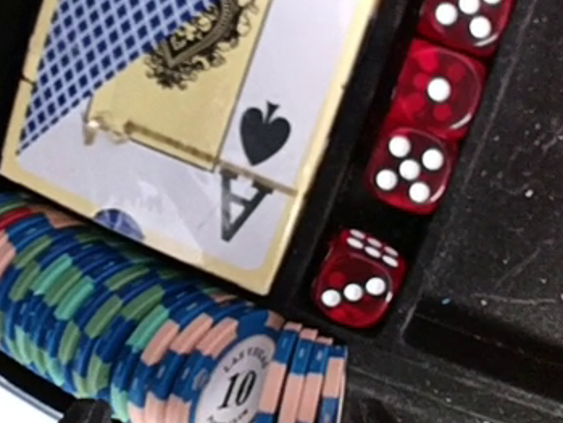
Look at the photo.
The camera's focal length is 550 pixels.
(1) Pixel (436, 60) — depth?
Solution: 3.9 inches
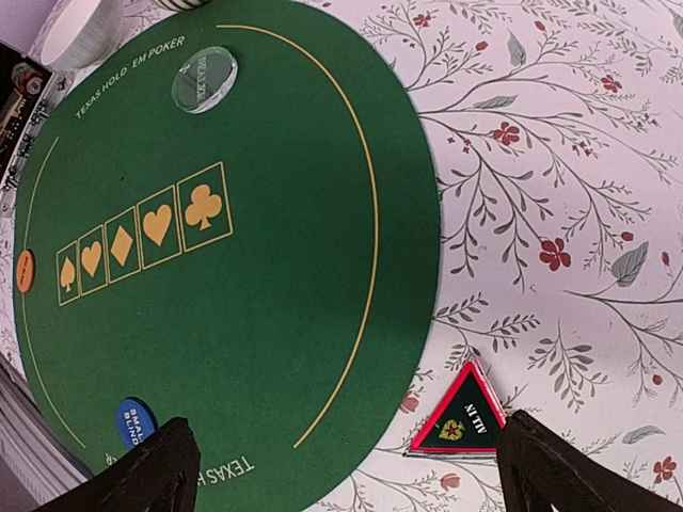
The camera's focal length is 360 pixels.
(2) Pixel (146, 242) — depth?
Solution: 10.0 inches
